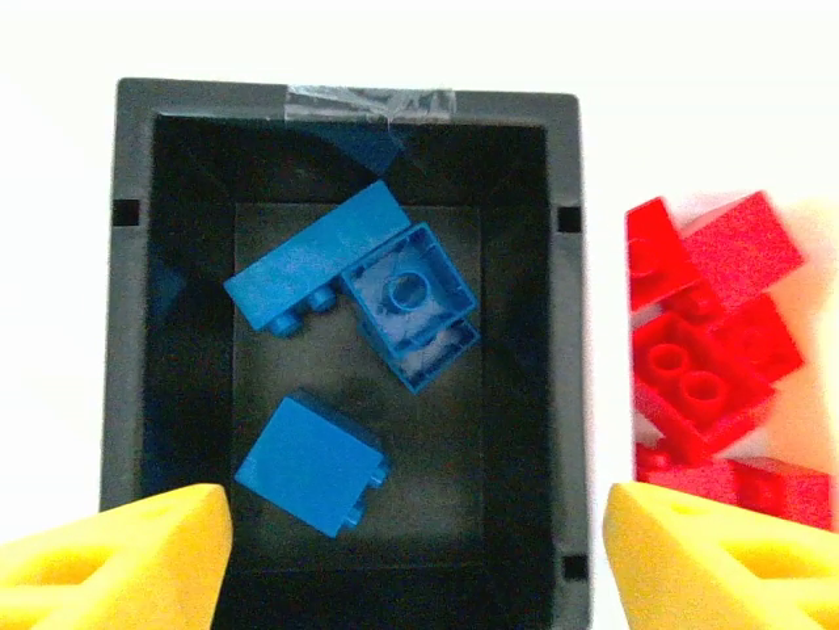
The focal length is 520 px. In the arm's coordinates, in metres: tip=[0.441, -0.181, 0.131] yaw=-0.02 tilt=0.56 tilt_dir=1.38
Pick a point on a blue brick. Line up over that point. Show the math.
Blue brick: at (409, 292)
Where the gripper would land: (384, 434)
Error right in the picture ≈ 0.007 m
Error up in the picture ≈ 0.051 m
Picture right, in the arm's axes = (cos(yaw), sin(yaw)) = (cos(-0.02), sin(-0.02)) = (1.000, -0.020)
Picture up, in the arm's axes = (-sin(yaw), cos(yaw)) = (0.020, 1.000)
Move = error right * picture right + error up * picture up = 0.007 * (1.000, -0.020) + 0.051 * (0.020, 1.000) = (0.008, 0.051) m
Target = tip + move = (0.441, -0.181) + (0.008, 0.051) = (0.449, -0.130) m
Length of the move = sqrt(0.008^2 + 0.051^2) = 0.052 m
Lined up to begin with (within 0.02 m)? 0.052 >= 0.02, so no
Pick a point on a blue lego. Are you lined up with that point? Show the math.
Blue lego: at (312, 462)
Where the gripper would land: (384, 434)
Error right in the picture ≈ -0.025 m
Error up in the picture ≈ -0.004 m
Picture right, in the arm's axes = (cos(yaw), sin(yaw)) = (cos(-0.02), sin(-0.02)) = (1.000, -0.020)
Picture up, in the arm's axes = (-sin(yaw), cos(yaw)) = (0.020, 1.000)
Move = error right * picture right + error up * picture up = -0.025 * (1.000, -0.020) + (-0.004) * (0.020, 1.000) = (-0.025, -0.004) m
Target = tip + move = (0.441, -0.181) + (-0.025, -0.004) = (0.416, -0.185) m
Length of the move = sqrt((-0.025)^2 + (-0.004)^2) = 0.025 m
Lined up (within 0.02 m)? 0.025 >= 0.02, so no
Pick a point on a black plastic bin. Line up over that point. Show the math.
Black plastic bin: at (469, 538)
Where the gripper would land: (384, 434)
Error right in the picture ≈ 0.034 m
Error up in the picture ≈ -0.041 m
Picture right, in the arm's axes = (cos(yaw), sin(yaw)) = (cos(-0.02), sin(-0.02)) = (1.000, -0.020)
Picture up, in the arm's axes = (-sin(yaw), cos(yaw)) = (0.020, 1.000)
Move = error right * picture right + error up * picture up = 0.034 * (1.000, -0.020) + (-0.041) * (0.020, 1.000) = (0.033, -0.042) m
Target = tip + move = (0.441, -0.181) + (0.033, -0.042) = (0.474, -0.223) m
Length of the move = sqrt(0.033^2 + (-0.042)^2) = 0.053 m
Lined up to begin with (within 0.02 m)? 0.053 >= 0.02, so no
